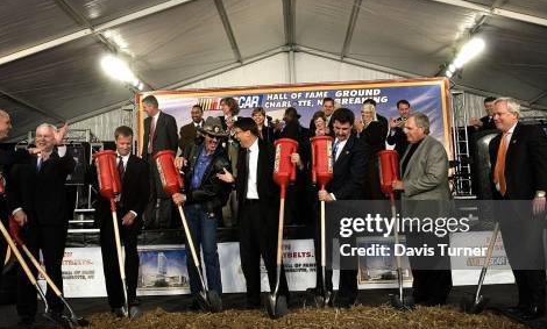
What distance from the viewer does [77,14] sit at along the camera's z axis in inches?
385

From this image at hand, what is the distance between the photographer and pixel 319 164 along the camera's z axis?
412 centimetres

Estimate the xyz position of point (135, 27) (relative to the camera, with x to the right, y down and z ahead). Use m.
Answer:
(-3.08, -3.06, 11.13)

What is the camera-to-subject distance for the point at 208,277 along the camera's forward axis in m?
4.61

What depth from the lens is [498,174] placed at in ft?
13.7

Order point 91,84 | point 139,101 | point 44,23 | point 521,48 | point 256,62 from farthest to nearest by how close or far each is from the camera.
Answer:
1. point 256,62
2. point 91,84
3. point 521,48
4. point 44,23
5. point 139,101

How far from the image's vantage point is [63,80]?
1280 centimetres

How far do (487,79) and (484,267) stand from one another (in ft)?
37.6

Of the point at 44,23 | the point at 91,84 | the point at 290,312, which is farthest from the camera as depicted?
the point at 91,84

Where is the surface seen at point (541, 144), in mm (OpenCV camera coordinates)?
(2073, -153, 3932)

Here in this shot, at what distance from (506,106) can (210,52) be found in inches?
442

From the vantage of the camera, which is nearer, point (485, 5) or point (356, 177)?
point (356, 177)

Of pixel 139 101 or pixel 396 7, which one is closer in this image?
pixel 139 101

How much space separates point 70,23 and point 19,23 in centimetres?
103

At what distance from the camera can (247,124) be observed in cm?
448

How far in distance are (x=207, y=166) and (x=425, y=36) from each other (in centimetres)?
943

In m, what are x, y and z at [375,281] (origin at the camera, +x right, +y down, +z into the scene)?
(1.19, 1.37, 5.89)

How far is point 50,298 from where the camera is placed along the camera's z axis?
14.4 ft

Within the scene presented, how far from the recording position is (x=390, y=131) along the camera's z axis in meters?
7.07

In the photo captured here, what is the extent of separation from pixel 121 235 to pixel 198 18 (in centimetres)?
844

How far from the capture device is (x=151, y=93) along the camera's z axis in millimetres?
7314

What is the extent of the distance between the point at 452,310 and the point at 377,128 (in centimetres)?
209

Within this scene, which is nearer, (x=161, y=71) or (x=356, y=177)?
(x=356, y=177)
